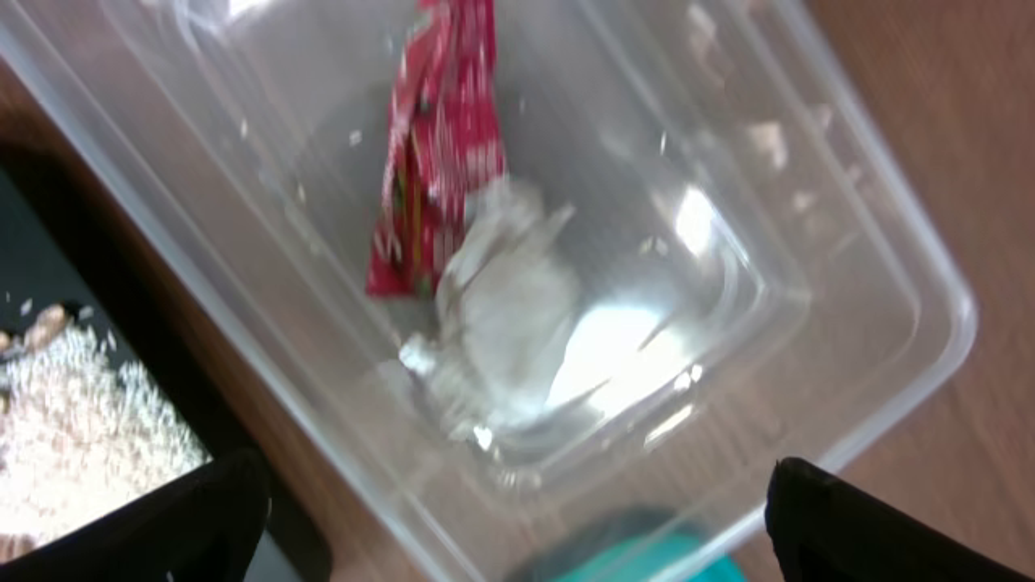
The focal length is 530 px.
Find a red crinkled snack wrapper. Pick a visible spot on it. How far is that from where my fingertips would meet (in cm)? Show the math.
Where the fingertips would meet: pixel (513, 478), depth ≈ 9.5 cm
Red crinkled snack wrapper: pixel (432, 146), depth ≈ 22.1 cm
Forward = object depth - fingertip depth = 22.1 - 9.5 = 12.6 cm
Right of the fingertips ≈ -3.5 cm
Down from the fingertips ≈ -9.5 cm
Total distance = √(forward² + right² + down²) = √(12.6² + (-3.5)² + (-9.5)²) = 16.2 cm
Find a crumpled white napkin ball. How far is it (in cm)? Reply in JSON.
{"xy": [503, 299], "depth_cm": 25.7}
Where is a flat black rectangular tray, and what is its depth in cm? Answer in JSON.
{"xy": [47, 291], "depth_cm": 24.2}
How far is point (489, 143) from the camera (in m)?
0.234
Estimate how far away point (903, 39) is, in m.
0.262
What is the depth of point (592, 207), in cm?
25.6
